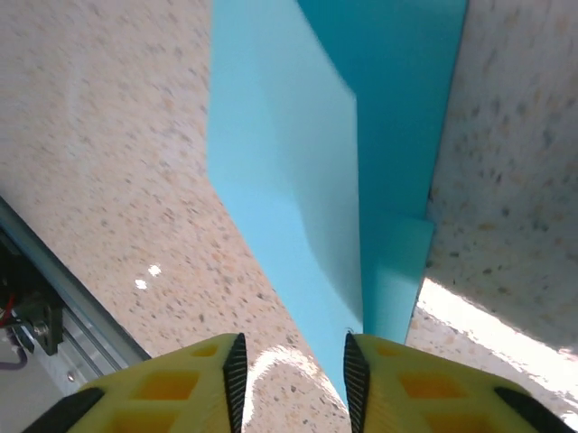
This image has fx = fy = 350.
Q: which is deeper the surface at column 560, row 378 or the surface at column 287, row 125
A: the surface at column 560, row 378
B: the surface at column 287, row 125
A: B: the surface at column 287, row 125
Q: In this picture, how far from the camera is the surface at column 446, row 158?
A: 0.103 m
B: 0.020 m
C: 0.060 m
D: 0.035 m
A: A: 0.103 m
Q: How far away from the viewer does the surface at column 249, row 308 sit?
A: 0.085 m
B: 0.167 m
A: B: 0.167 m
